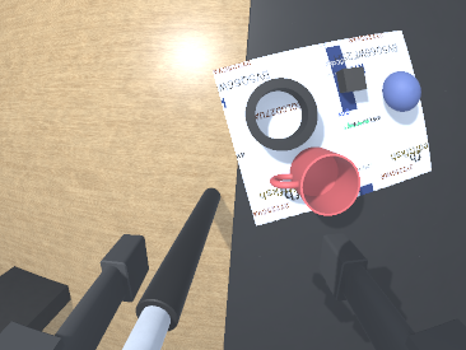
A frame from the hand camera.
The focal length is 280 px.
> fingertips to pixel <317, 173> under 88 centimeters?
yes
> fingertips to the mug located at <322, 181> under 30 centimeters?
no
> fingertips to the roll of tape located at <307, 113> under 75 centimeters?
yes
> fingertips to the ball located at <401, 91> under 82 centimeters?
yes
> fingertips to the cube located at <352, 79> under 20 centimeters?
no
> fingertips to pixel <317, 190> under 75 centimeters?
yes
